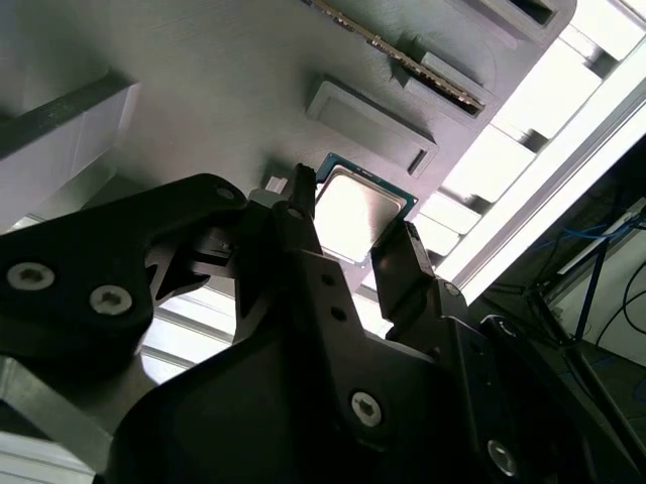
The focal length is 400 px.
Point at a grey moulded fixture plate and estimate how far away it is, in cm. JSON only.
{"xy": [339, 108], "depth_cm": 16.5}
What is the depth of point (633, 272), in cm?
113.4
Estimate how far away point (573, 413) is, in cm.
8.9
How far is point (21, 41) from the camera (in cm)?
16.1
